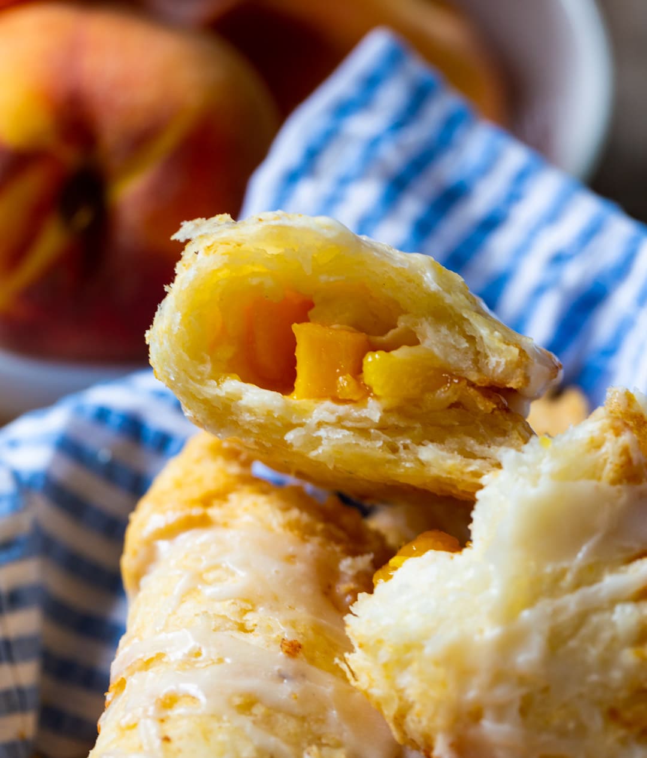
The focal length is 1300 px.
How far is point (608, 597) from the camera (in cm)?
17.1
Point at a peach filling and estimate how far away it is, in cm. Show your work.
Location: (326, 357)
Edges: (232, 337), (462, 380)
Apparent size = √((462 − 232)² + (380 − 337)²) = 234 px
Physical size ≈ 3.4 cm
Distance = focal length × physical size / apparent size = 1300 × 3.4 / 234 = 18.9 cm
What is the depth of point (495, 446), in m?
0.184
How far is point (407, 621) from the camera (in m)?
0.172
